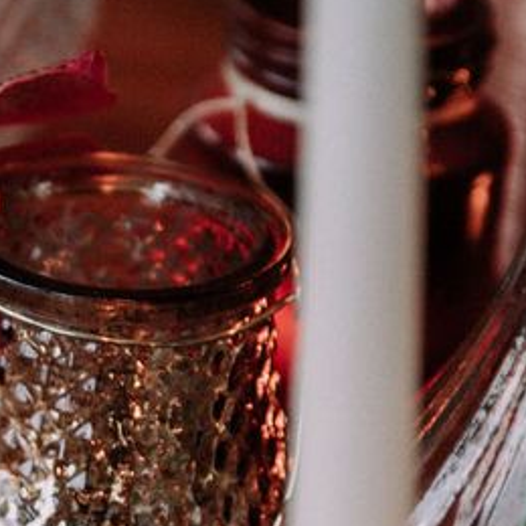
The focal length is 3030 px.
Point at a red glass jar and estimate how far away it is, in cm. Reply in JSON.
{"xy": [446, 104], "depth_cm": 65.7}
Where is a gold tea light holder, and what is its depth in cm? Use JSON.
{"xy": [98, 407], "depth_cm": 55.6}
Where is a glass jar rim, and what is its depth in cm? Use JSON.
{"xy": [126, 300], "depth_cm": 54.4}
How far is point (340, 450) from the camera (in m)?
0.432
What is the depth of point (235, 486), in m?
0.568
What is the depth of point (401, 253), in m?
0.427
